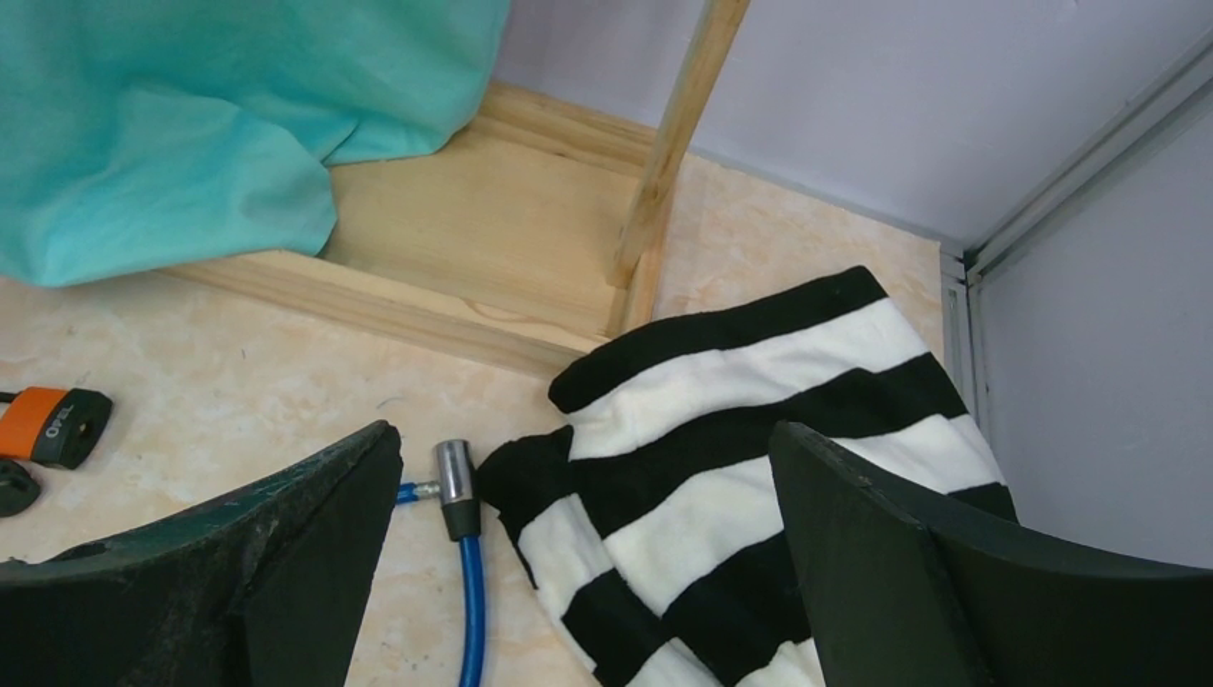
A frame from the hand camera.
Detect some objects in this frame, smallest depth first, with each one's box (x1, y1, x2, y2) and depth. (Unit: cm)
orange and black device: [0, 386, 113, 469]; 34.7 cm
black and white striped cloth: [478, 268, 1010, 687]; 39.2 cm
turquoise cloth: [0, 0, 508, 286]; 40.3 cm
wooden frame: [167, 0, 748, 375]; 50.8 cm

